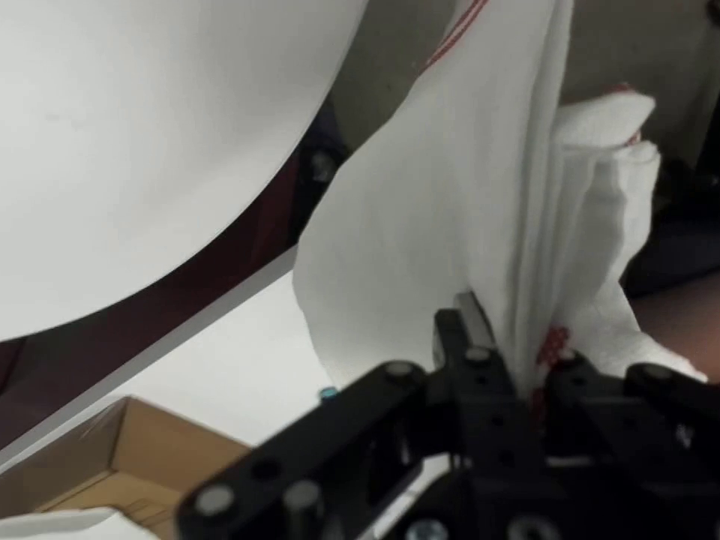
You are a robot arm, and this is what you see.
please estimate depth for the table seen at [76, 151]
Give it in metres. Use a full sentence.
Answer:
From where the picture was taken, the table seen at [76, 151] is about 0.357 m away.
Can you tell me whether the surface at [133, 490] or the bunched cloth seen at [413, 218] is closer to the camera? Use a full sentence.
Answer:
Between the surface at [133, 490] and the bunched cloth seen at [413, 218], the lens is nearest to the bunched cloth seen at [413, 218].
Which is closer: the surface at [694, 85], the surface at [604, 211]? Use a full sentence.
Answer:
In this photo, of the surface at [694, 85] and the surface at [604, 211], the one closer to the camera is the surface at [604, 211].
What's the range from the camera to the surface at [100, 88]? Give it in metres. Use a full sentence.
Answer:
The surface at [100, 88] is at a depth of 0.329 m.
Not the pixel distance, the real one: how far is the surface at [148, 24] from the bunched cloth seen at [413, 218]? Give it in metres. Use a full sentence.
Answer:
The surface at [148, 24] and the bunched cloth seen at [413, 218] sit about 0.212 m from each other.
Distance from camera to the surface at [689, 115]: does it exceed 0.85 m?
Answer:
yes
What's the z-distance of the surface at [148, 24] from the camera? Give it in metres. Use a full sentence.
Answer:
The surface at [148, 24] is at a depth of 0.302 m.
